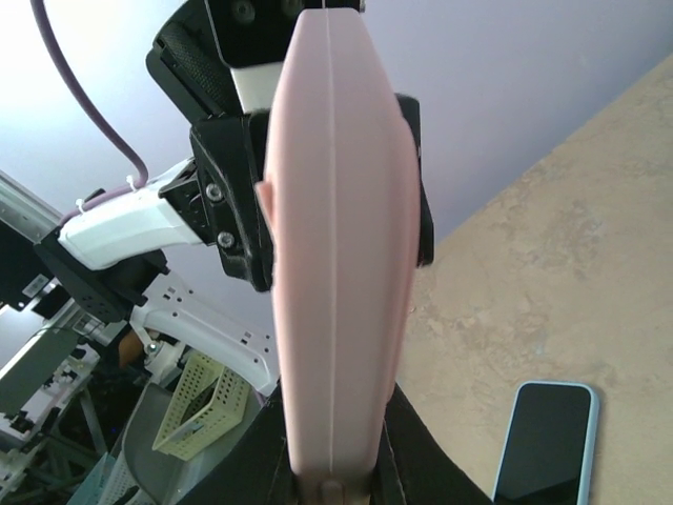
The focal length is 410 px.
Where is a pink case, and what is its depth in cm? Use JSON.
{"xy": [340, 197], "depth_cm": 4.5}
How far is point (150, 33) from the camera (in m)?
0.624
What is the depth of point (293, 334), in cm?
4.9
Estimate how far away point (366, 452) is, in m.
0.060
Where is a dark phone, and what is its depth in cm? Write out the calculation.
Position in the image: (548, 452)
Endpoints: (507, 440), (593, 450)
Span in the image = sqrt((593 - 507)**2 + (450 - 440)**2) = 87 px
Physical span ~ 7.3 cm
Distance from the camera = focal length * physical span / span in the image = 410 * 7.3 / 87 = 34.4 cm
